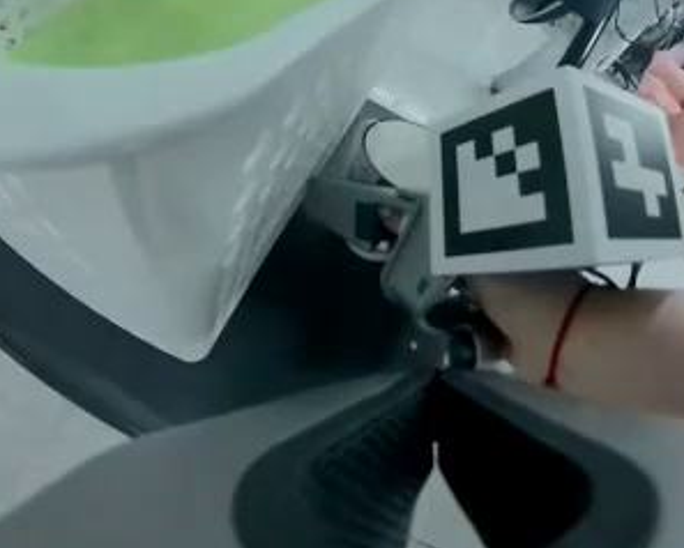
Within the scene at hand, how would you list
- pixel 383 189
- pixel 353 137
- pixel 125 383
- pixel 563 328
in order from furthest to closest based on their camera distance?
pixel 353 137 > pixel 125 383 > pixel 383 189 > pixel 563 328

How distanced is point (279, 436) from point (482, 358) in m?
0.111

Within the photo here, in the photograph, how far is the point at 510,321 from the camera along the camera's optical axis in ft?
0.462

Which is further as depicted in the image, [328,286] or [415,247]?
[328,286]

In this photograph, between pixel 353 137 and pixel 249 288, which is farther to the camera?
pixel 353 137

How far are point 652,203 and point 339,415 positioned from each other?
0.386 feet

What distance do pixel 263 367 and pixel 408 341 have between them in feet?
0.353

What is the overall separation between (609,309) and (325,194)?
0.162m

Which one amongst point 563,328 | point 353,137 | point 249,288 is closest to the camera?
point 563,328

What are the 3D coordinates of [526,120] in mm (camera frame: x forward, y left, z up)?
(93, -58, 49)

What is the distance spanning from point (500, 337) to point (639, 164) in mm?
103

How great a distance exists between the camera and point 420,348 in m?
0.269

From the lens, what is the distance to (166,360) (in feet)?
0.690

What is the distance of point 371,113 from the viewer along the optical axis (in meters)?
0.354

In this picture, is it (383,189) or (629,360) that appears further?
(383,189)

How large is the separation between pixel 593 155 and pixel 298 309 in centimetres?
20.6

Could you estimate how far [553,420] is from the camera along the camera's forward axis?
0.071m

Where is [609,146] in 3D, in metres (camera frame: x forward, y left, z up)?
(0.081, -0.082, 0.037)

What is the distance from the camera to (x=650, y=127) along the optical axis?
3.44 inches

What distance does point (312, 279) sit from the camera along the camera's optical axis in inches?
10.20

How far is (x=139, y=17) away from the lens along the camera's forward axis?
0.152 meters

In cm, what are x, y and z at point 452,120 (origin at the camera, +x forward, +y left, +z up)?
(12.1, -4.2, 5.9)

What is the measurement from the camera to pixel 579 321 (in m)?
0.116
